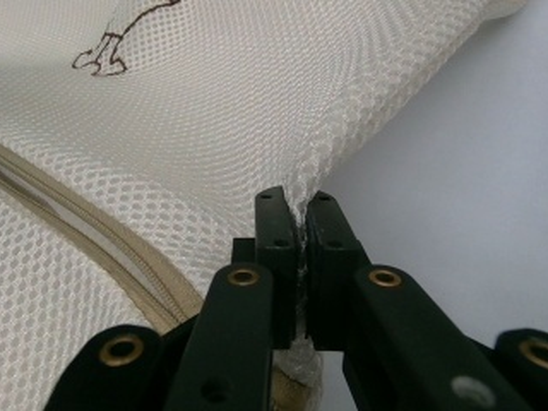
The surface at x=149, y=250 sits 10.0cm from the camera.
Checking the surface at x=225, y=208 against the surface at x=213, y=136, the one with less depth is the surface at x=225, y=208.
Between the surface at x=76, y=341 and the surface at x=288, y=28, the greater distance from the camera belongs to the surface at x=288, y=28.
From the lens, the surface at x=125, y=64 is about 21.3cm away.
